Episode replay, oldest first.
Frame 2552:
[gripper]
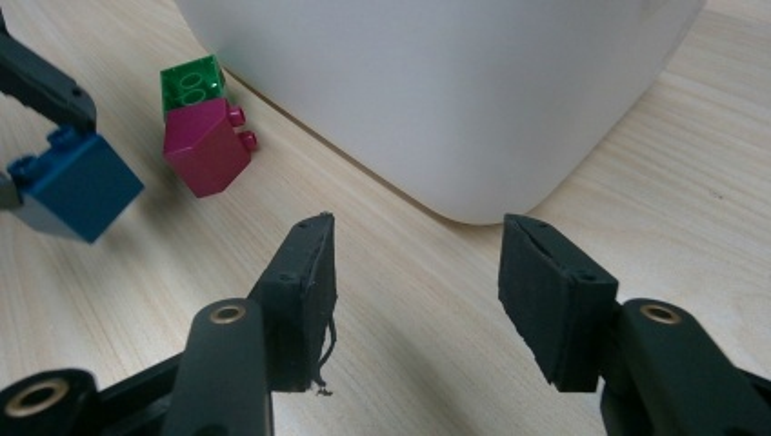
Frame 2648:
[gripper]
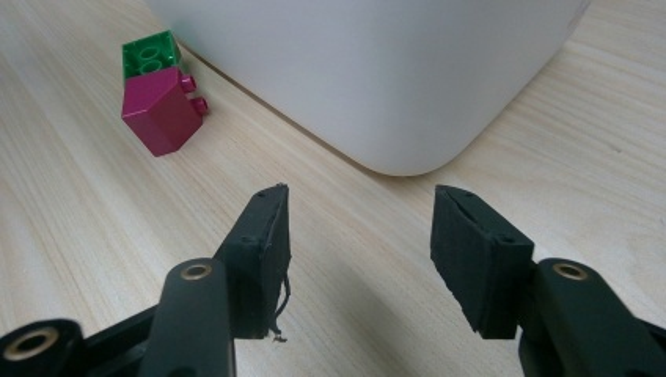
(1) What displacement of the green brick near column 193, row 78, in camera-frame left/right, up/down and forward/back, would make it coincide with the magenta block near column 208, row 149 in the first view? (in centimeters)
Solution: Right 2.7 centimetres, down 4.7 centimetres and back 4.1 centimetres.
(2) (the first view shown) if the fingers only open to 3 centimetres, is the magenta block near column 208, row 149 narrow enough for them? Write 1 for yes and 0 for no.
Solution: 0
